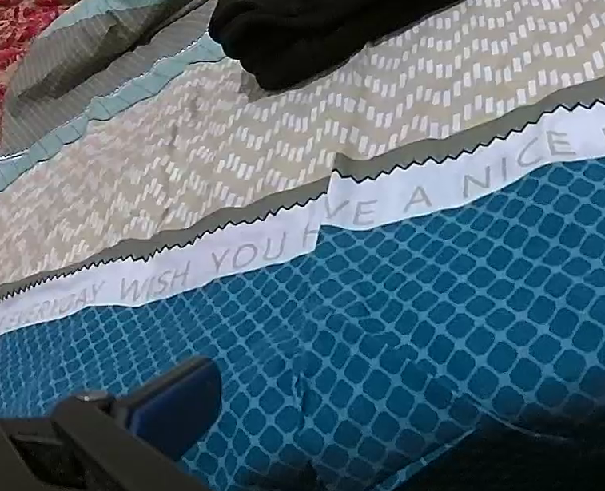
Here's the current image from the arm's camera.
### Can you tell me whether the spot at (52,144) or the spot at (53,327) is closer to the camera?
The spot at (53,327).

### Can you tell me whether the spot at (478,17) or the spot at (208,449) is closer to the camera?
The spot at (208,449).

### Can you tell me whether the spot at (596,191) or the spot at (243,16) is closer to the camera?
The spot at (596,191).

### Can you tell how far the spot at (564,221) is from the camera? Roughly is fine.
9 in.

